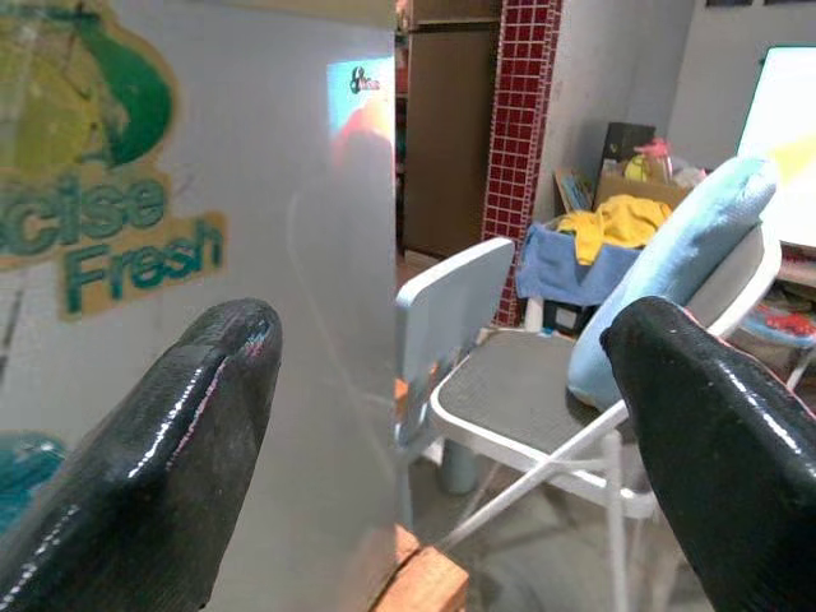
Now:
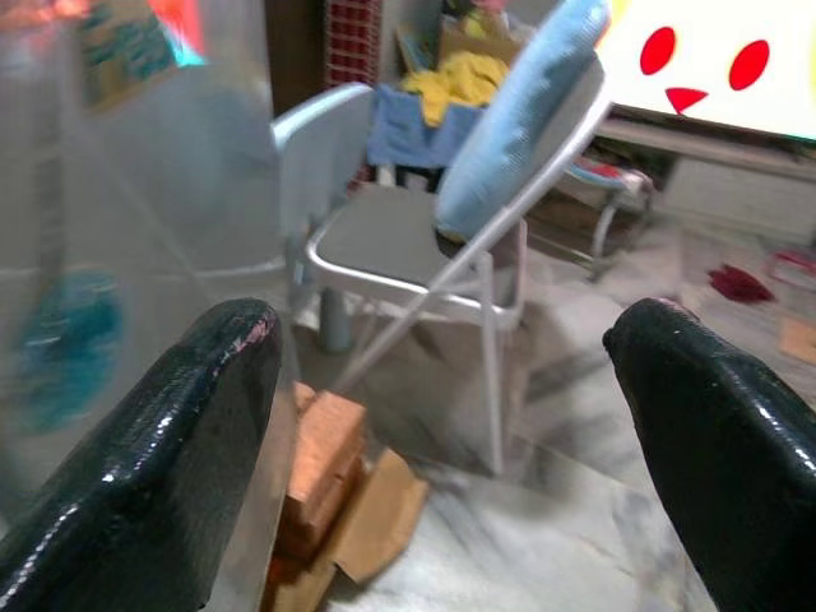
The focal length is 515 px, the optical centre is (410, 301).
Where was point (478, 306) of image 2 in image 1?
[604, 487]
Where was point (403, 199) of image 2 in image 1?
[539, 349]
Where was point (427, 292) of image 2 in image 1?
[548, 461]
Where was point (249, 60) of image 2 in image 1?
[378, 241]
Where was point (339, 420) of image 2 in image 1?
[438, 584]
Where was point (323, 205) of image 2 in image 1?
[452, 350]
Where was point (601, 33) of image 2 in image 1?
[762, 202]
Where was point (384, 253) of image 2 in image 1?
[507, 408]
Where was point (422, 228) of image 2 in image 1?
[554, 386]
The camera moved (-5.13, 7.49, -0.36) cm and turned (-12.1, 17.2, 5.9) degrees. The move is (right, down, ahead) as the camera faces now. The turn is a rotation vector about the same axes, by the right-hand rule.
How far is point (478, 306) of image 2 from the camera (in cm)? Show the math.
Same point in image 1: (604, 487)
Lens distortion: small
With the camera's turn undone = (604, 487) rotated by (12.1, -17.2, -5.9) degrees = (446, 352)
Shift in y = 352 - 306 = 46 px
Pixels from centre = 352 - 301 = 51 px
Depth = (focal length * move down - pixels from centre * move ahead) / shift = (515 * 7.49 - 51 * (-0.36)) / 46 = (3857.35 - (-18.36)) / 46 = 3875.71 / 46 = 84.3 cm
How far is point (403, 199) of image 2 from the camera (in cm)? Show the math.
Same point in image 1: (539, 349)
Lens distortion: small
With the camera's turn undone = (539, 349) rotated by (12.1, -17.2, -5.9) degrees = (380, 234)
Shift in y = 234 - 199 = 35 px
Pixels from centre = 234 - 301 = -67 px
Depth = (focal length * move down - pixels from centre * move ahead) / shift = (515 * 7.49 - (-67) * (-0.36)) / 35 = (3857.35 - 24.12) / 35 = 3833.23 / 35 = 109.5 cm
